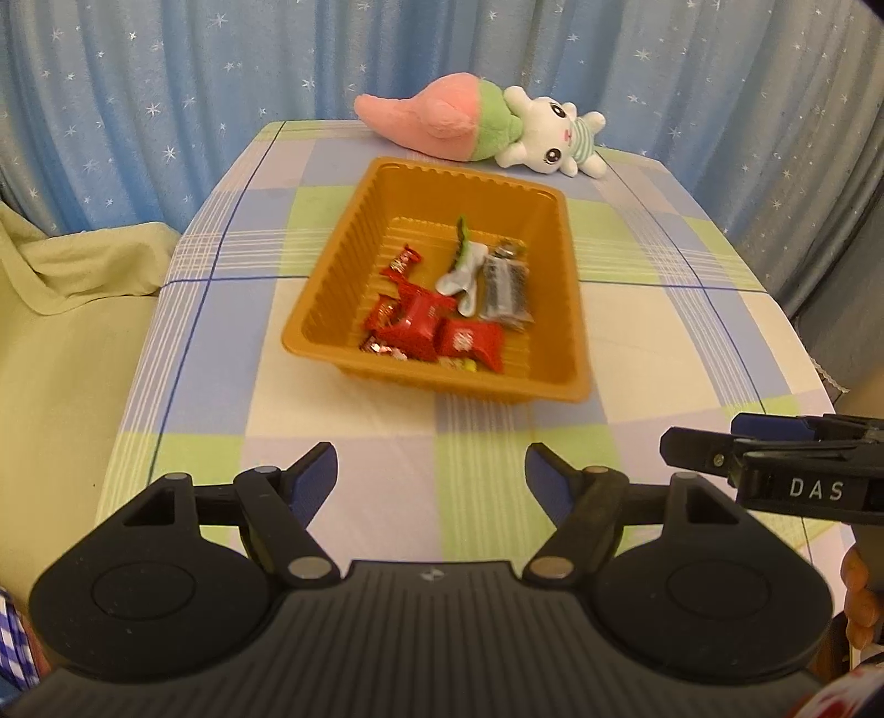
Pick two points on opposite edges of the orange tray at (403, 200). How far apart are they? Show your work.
Real size ≈ 21.1 cm
Edges: (322, 254), (581, 304)
Size in pixels = √((581 − 322)² + (304 − 254)²) = 264 px
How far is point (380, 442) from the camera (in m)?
0.29
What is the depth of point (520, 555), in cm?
25.0
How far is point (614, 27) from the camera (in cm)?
55.2
